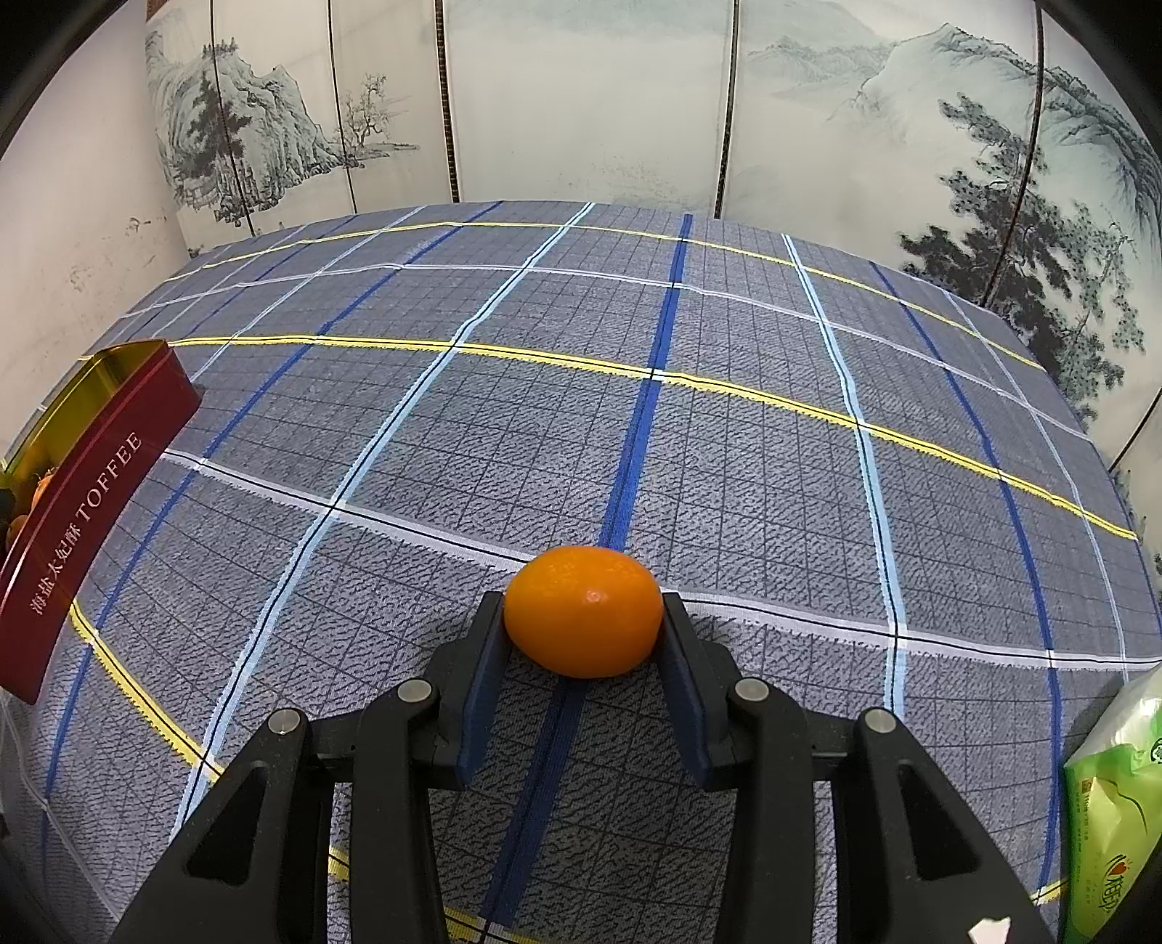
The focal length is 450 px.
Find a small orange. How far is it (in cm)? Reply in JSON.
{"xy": [582, 611], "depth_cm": 9.5}
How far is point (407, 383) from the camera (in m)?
0.200
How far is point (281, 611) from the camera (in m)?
0.124
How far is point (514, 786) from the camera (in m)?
0.095
